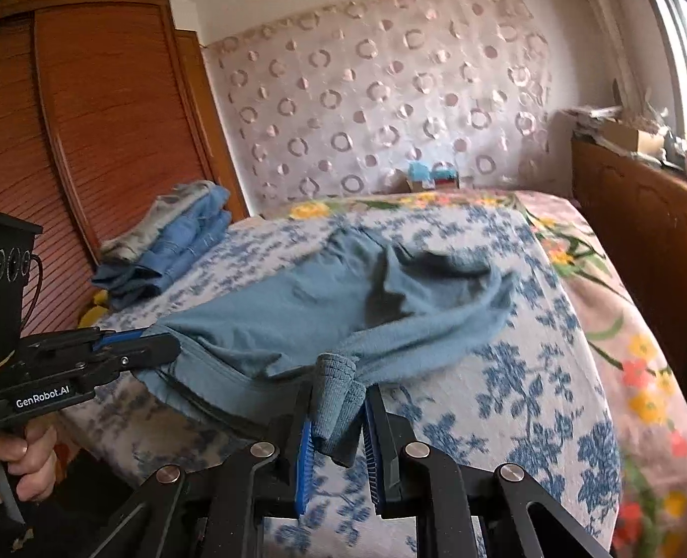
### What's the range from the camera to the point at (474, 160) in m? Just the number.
2.05

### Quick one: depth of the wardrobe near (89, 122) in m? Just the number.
0.79

